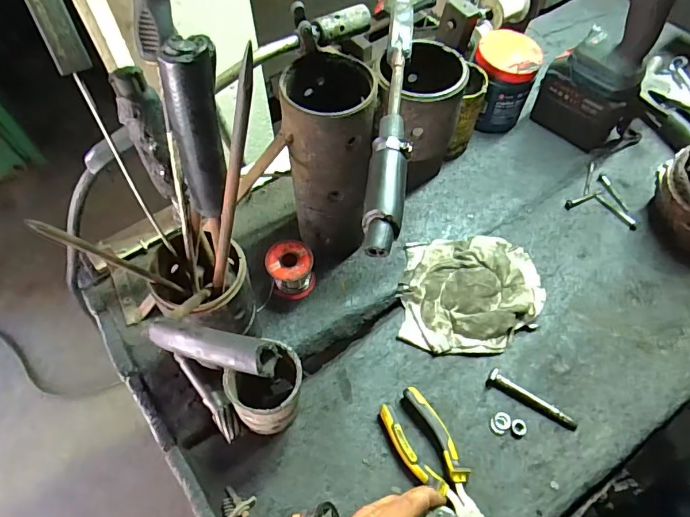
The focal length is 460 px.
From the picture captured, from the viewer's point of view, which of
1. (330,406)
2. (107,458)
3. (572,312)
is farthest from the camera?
(107,458)

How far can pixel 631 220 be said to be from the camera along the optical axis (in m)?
0.64

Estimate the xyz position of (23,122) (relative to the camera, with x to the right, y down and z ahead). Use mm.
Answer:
(-1157, -492, 1660)

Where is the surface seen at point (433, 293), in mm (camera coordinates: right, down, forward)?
(107, 42, 559)

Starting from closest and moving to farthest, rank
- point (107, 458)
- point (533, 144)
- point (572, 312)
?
point (572, 312) → point (533, 144) → point (107, 458)

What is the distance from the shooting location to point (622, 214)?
0.64 meters

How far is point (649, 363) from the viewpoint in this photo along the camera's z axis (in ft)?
1.75

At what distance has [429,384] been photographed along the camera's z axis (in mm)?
524

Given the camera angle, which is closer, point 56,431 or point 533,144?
point 533,144

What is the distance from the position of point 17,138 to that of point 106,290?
1493 millimetres

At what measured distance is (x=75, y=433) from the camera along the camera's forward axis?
1.32m

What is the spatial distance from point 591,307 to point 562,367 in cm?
9.1

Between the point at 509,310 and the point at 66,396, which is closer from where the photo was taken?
the point at 509,310

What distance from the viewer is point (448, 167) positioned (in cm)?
67.8

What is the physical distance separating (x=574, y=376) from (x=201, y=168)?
46.7cm

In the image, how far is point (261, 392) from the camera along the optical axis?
526mm

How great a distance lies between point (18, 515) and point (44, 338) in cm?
49.6

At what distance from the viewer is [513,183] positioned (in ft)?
2.17

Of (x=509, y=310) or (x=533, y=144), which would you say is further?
(x=533, y=144)

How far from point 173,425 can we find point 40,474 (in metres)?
1.11

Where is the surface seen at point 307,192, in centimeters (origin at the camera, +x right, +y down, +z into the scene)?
(-4.0, -7.1, 49.4)

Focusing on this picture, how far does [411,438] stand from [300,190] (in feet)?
0.96

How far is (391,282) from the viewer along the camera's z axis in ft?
1.90
